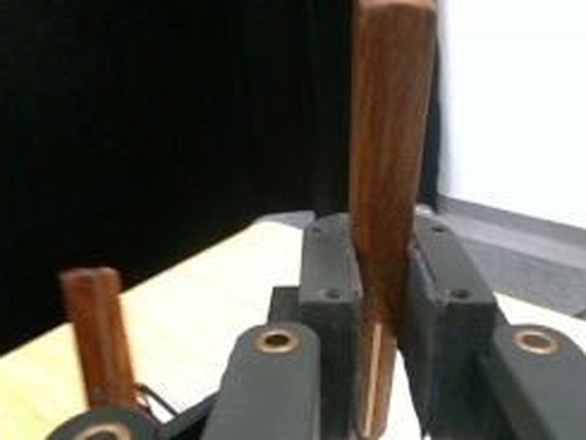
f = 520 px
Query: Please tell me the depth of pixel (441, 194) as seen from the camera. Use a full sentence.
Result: In camera coordinates, pixel (441, 194) has a depth of 2.17 m.
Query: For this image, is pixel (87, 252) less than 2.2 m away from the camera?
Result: Yes.
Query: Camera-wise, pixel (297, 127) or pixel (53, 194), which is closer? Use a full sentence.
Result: Comparing pixel (297, 127) and pixel (53, 194), the smaller distance from the camera belongs to pixel (53, 194).
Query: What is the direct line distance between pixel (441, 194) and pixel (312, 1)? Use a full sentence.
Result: A straight line from pixel (441, 194) to pixel (312, 1) would be 1.03 m long.
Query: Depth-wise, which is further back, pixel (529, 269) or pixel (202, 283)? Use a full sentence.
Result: Of the two, pixel (529, 269) and pixel (202, 283), the farther is pixel (529, 269).
